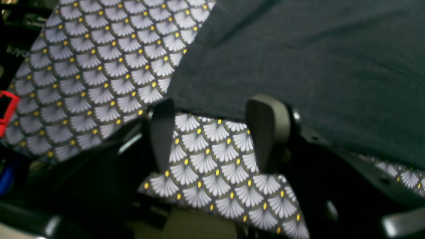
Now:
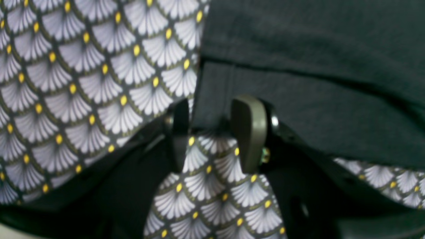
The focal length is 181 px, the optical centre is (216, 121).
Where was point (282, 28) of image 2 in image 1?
[260, 28]
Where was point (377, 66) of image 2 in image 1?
[322, 50]
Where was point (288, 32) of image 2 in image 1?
[263, 30]
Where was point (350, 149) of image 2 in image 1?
[307, 98]
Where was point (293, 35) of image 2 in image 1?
[266, 32]
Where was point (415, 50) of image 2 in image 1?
[348, 43]
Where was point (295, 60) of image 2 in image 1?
[268, 45]
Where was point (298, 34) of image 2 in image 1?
[269, 32]
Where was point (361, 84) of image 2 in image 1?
[312, 60]
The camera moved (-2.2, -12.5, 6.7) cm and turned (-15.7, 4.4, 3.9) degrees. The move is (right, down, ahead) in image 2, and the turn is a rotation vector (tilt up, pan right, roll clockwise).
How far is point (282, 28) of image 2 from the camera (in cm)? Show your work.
Same point in image 1: (260, 28)
Lens distortion: small
With the camera's turn undone = (260, 28) rotated by (15.7, -4.4, -3.9) degrees = (244, -48)
Parallax in y = -48 - 28 = -76 px
Pixels from centre = -48 - 121 = -169 px
Depth = (focal length * move down - pixels from centre * move ahead) / parallax = (181 * (-12.5) - (-169) * 6.7) / (-76) = (-2262.5 - (-1132.3)) / (-76) = -1130.2 / (-76) = 14.9 cm
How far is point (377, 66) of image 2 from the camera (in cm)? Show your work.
Same point in image 1: (322, 50)
Lens distortion: small
With the camera's turn undone = (322, 50) rotated by (15.7, -4.4, -3.9) degrees = (312, -19)
Parallax in y = -19 - 66 = -85 px
Pixels from centre = -19 - 121 = -140 px
Depth = (focal length * move down - pixels from centre * move ahead) / parallax = (181 * (-12.5) - (-140) * 6.7) / (-85) = (-2262.5 - (-938)) / (-85) = -1324.5 / (-85) = 15.6 cm
